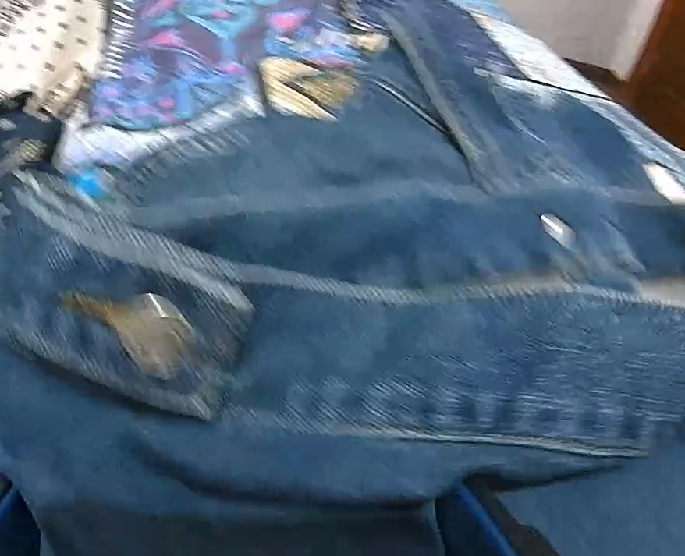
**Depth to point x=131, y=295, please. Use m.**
0.102

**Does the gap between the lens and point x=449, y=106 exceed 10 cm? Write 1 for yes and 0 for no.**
1

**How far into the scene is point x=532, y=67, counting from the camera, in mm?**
449

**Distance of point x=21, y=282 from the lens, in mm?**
99

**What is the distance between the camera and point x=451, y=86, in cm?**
19.7

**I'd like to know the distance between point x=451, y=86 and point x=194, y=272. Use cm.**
14.8

